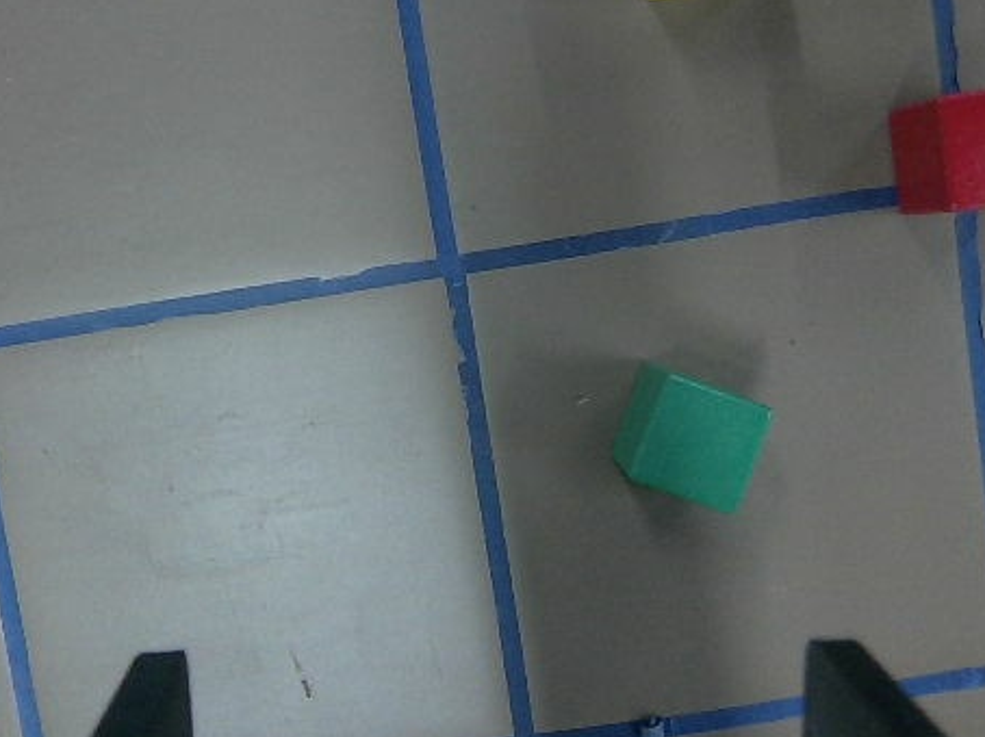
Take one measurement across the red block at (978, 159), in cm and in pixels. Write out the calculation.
Real size: about 4.7 cm
Endpoints: (970, 93), (984, 205)
Size in the image = sqrt((984 - 970)^2 + (205 - 93)^2) = 113 px
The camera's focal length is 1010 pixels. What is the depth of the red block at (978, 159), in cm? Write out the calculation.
Depth = focal length * real size / size in the image = 1010 * 4.7 / 113 = 42.0 cm
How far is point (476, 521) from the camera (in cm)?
48.4
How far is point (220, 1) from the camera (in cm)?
46.9
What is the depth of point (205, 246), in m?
0.48
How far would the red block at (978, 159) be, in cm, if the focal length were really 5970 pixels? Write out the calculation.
Depth = focal length * real size / size in the image = 5970 * 4.7 / 113 = 248.3 cm
